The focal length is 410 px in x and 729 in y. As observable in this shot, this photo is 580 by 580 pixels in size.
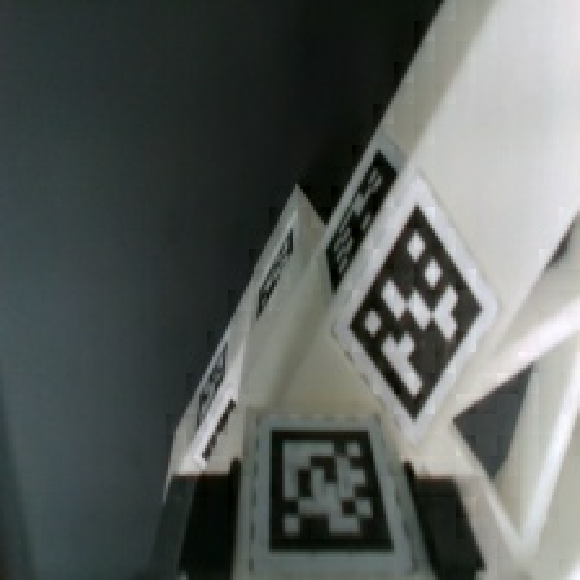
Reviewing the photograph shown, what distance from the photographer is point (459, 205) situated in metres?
0.097

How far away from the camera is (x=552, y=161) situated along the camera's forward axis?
0.312 ft

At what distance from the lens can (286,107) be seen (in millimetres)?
174

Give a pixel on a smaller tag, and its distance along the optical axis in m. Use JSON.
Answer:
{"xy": [356, 200], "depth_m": 0.117}

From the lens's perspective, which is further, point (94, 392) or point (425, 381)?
point (94, 392)

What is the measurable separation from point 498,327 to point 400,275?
2.6 centimetres

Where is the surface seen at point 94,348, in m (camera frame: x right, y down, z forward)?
(-0.093, 0.017, 0.192)

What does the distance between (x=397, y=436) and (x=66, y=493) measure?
17.7 centimetres

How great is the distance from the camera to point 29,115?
0.563ft

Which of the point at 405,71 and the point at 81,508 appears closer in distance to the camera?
the point at 405,71

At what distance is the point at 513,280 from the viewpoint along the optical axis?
9.9cm

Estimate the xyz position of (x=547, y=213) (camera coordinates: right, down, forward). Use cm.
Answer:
(6.0, -1.0, 9.7)

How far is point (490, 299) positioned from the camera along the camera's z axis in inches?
3.95

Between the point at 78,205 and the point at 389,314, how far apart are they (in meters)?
0.143

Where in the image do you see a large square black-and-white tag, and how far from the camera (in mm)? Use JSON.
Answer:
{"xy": [410, 293], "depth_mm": 100}

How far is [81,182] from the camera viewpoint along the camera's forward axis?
177mm

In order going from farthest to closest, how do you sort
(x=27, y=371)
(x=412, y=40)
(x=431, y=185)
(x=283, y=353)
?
(x=27, y=371) → (x=412, y=40) → (x=283, y=353) → (x=431, y=185)

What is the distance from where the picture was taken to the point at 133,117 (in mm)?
173

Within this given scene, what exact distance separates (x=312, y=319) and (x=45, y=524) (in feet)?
0.581
